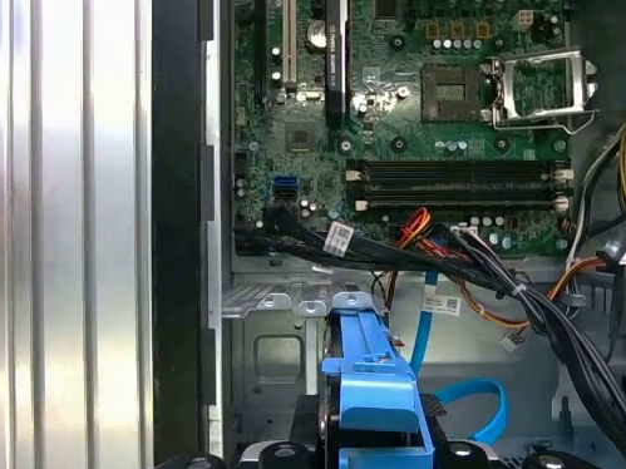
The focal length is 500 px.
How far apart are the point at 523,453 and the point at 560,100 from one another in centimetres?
26.5

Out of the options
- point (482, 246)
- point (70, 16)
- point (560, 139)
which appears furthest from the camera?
point (70, 16)

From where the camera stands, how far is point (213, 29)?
209mm

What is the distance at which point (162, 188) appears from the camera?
0.666 ft

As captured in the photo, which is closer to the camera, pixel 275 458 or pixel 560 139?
pixel 275 458

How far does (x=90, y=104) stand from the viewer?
1.252 feet

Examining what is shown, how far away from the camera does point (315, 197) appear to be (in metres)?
0.360

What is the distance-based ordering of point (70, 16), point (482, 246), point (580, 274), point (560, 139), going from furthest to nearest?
point (70, 16)
point (560, 139)
point (580, 274)
point (482, 246)

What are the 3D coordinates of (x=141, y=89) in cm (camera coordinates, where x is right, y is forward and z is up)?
(-13.1, 38.3, 11.1)

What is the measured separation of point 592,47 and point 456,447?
325 mm

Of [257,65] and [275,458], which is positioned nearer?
[275,458]

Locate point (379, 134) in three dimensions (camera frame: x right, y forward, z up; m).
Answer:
(0.049, 0.360, 0.073)

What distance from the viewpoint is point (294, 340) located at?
1.234 ft

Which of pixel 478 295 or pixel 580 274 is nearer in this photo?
pixel 580 274

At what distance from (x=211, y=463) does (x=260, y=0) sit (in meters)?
0.331

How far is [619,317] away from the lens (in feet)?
0.931

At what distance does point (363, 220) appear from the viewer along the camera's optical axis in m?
0.357

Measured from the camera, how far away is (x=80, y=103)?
1.250ft

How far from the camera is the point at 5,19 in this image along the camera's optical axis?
0.381 meters

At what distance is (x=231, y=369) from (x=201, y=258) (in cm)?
19.1

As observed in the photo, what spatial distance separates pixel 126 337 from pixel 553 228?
32.9 cm

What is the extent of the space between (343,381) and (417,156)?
263 mm

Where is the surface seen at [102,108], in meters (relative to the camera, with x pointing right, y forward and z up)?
(-0.160, 0.381, 0.096)
